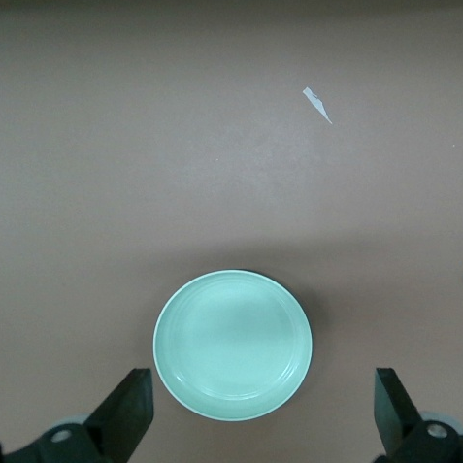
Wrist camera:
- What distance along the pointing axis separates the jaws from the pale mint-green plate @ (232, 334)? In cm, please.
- 31.9 centimeters from the fingertips.
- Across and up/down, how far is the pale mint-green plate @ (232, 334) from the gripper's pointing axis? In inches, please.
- It's 2.5 inches to the left and 3.8 inches down in the gripper's frame.
